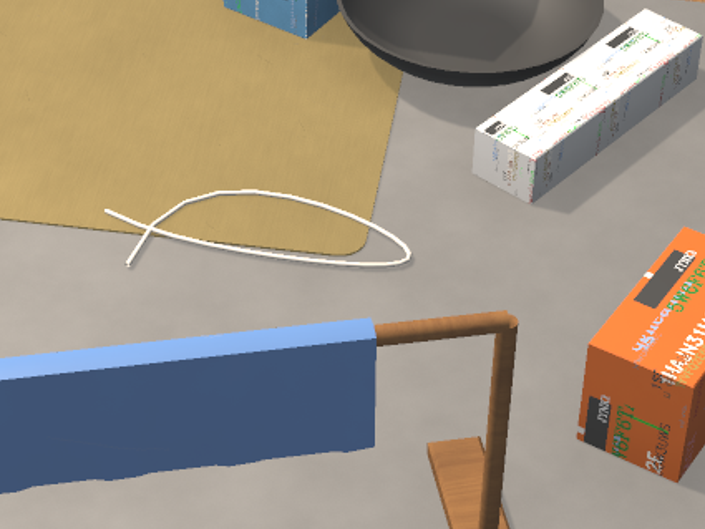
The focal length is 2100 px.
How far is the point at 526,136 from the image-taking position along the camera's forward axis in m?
1.333

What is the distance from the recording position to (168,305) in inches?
49.61

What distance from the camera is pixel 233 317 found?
1.253 metres

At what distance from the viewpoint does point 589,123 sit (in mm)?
1352

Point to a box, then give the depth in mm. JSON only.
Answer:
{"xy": [679, 354], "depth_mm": 1126}

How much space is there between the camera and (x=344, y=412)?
100.6cm

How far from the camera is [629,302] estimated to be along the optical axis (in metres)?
1.157

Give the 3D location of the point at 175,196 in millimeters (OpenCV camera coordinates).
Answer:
(-112, -43, 1337)

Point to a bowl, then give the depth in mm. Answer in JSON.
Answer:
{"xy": [470, 4], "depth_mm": 1504}

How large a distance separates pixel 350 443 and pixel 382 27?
518 millimetres

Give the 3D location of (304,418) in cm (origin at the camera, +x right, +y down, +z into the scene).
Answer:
(-2.3, 7.4, 100.4)

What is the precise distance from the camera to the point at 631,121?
139.8cm

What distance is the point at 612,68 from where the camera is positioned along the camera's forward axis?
1.392m
